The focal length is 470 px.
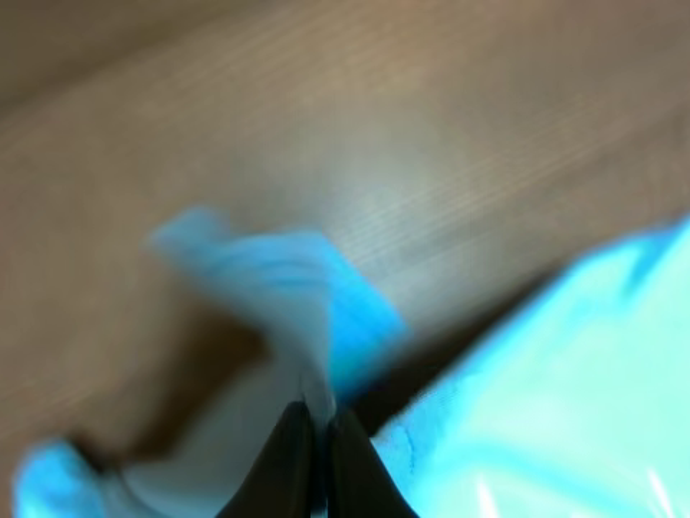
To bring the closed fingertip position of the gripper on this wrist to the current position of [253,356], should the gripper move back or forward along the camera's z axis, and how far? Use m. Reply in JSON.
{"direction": "forward", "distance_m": 0.148}

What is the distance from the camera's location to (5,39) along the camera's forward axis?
24.5 cm

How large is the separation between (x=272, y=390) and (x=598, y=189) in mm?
209

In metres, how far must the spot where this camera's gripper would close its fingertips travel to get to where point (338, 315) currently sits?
0.153

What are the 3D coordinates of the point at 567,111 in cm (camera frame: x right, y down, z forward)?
(12.4, -8.3, 26.6)

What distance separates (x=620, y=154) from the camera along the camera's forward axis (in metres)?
0.267

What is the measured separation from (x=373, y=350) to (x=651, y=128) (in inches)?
7.90

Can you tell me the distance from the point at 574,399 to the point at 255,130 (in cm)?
22.5

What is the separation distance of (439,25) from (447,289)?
0.488 feet

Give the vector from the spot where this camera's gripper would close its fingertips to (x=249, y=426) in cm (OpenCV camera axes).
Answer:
(-4.4, 5.3, 14.5)

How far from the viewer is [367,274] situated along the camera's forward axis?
0.823 feet

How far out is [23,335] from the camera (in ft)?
0.772

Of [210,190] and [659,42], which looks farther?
[659,42]

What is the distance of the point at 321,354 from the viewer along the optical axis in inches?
9.68

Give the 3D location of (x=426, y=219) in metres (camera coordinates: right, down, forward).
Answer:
(0.044, -0.021, 0.256)

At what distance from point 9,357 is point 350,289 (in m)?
0.182

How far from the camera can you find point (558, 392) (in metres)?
0.254

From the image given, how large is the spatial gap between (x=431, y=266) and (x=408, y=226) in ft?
0.082

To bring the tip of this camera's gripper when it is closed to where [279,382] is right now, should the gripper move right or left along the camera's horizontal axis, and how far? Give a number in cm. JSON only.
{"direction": "left", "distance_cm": 2.9}

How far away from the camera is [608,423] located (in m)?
0.256

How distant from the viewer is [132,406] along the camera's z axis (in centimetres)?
23.6

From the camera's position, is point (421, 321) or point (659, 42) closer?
point (421, 321)

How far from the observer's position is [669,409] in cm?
25.8

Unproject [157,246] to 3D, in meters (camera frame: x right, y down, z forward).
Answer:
(-0.100, -0.006, 0.244)
